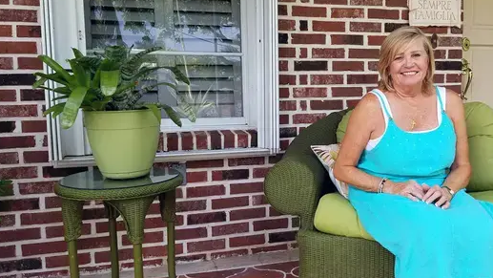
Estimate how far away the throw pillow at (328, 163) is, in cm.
230.7
